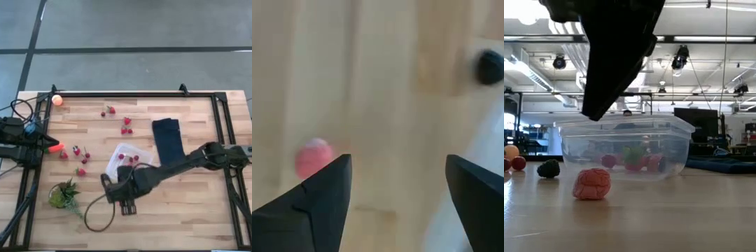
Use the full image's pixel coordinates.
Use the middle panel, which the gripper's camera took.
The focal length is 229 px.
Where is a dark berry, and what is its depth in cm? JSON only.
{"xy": [490, 66], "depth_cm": 18.0}
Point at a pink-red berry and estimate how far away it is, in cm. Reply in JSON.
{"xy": [312, 157], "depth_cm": 17.2}
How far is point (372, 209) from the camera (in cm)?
17.6
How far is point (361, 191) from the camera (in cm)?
17.5
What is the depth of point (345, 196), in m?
0.089
